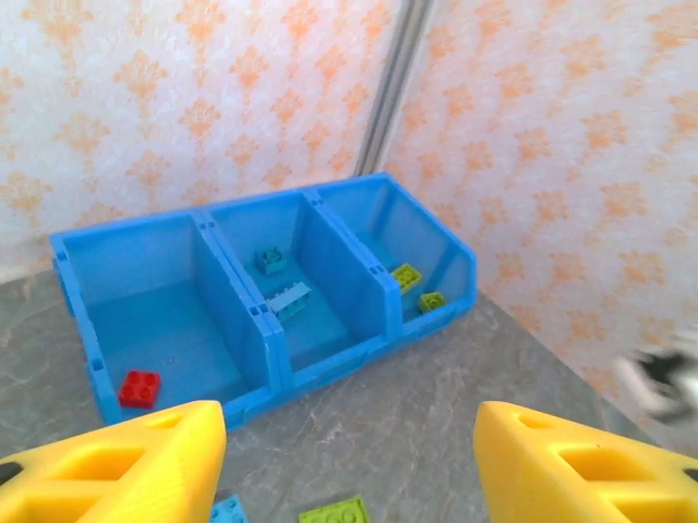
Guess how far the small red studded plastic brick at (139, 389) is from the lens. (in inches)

~17.0 inches

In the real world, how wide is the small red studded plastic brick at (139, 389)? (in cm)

~3.5 centimeters

